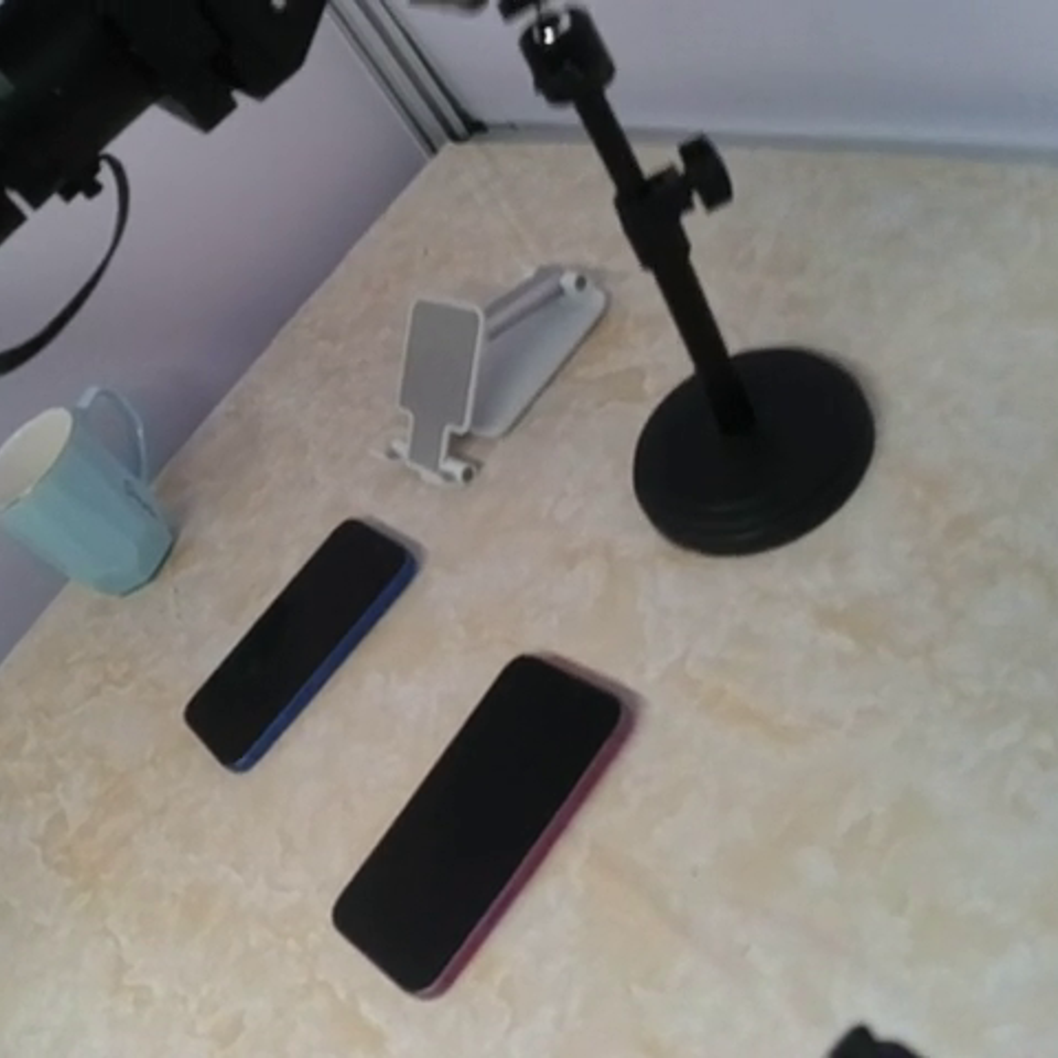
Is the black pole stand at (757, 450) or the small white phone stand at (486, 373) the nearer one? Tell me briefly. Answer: The nearer one is the black pole stand.
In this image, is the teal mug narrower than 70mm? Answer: No.
